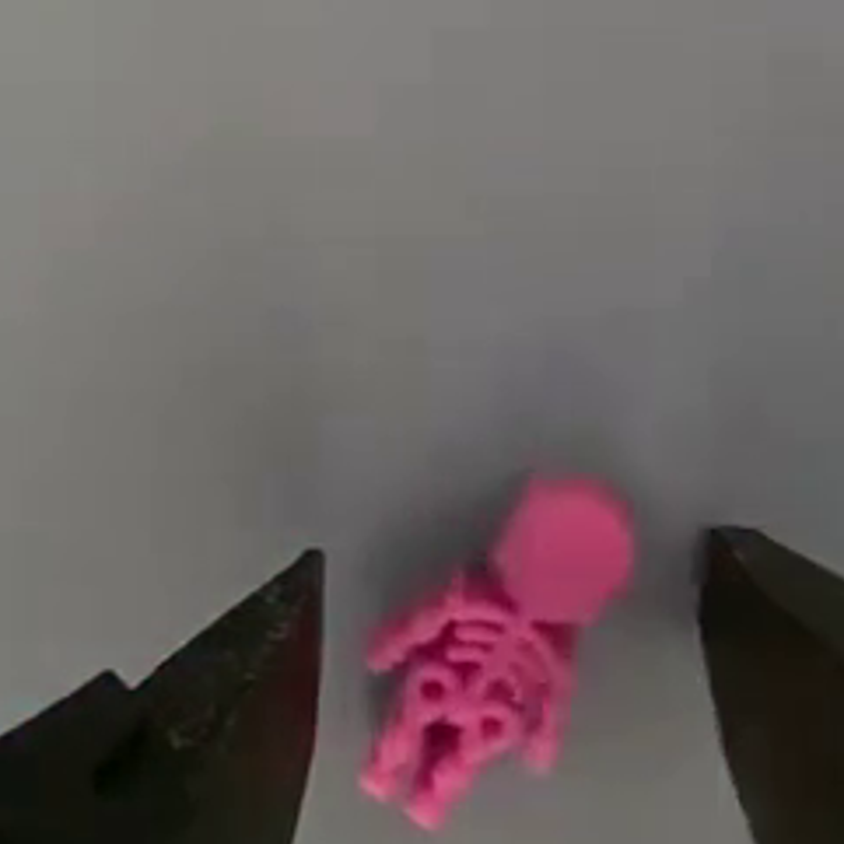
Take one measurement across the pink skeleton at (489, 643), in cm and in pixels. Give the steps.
Actual size: about 1.6 cm
Edges: (443, 597), (566, 721)
Size in pixels = sqrt((566 - 443)^2 + (721 - 597)^2) = 175 px
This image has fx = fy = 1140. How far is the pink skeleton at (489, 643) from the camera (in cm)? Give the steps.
Distance from the camera = focal length * actual size / size in pixels = 1140 * 1.6 / 175 = 10.4 cm
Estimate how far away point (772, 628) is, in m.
0.087
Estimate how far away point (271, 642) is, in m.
0.079
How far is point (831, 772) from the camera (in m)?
0.079
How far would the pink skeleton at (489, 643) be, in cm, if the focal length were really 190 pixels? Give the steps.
Distance from the camera = focal length * actual size / size in pixels = 190 * 1.6 / 175 = 1.7 cm
